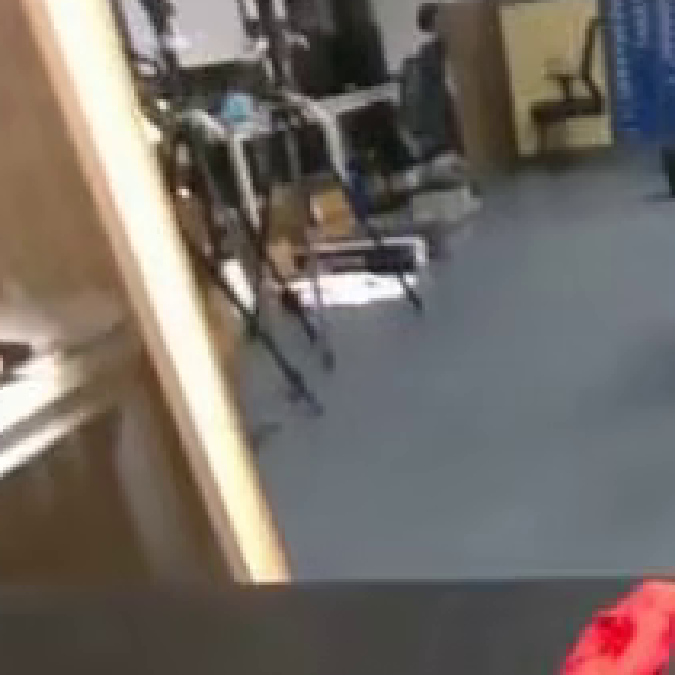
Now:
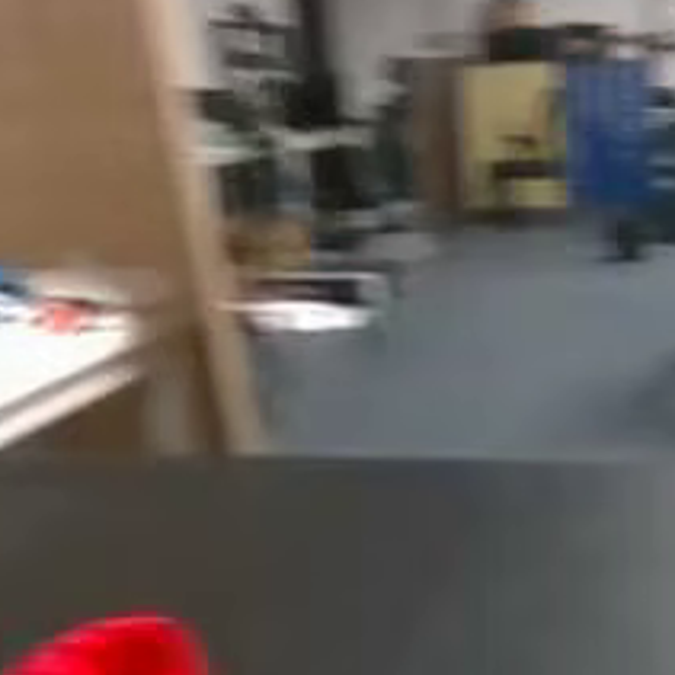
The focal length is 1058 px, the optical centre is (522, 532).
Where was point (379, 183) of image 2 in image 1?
[420, 139]
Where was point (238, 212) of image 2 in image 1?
[274, 186]
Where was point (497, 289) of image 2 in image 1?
[547, 241]
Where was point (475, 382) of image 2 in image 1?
[525, 346]
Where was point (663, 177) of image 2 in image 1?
out of view
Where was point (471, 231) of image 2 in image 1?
[521, 179]
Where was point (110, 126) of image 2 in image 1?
[55, 130]
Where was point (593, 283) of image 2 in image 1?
[646, 225]
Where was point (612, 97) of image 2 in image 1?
[658, 21]
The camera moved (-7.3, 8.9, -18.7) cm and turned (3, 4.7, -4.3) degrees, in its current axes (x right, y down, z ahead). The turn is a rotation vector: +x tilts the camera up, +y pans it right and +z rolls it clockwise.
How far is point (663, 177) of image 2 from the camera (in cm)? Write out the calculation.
Match in image 1: out of view, so can't triangulate
Depth by eye: about 630.3 cm
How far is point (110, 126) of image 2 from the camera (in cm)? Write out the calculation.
Match in image 1: (55, 130)
Lens distortion: small
Corrected for the turn = (55, 130) rotated by (-3, -4.7, 4.3) degrees = (-12, 140)
Shift in x = -12 - 110 = -122 px
Pixels from centre = -12 - 522 = -534 px
Depth = (focal length * move right - pixels from centre * move ahead) / shift = (1058 * (-7.3) - (-534) * (-18.7)) / (-122) = (-7723.4 - 9985.8) / (-122) = -17709.2 / (-122) = 145.2 cm
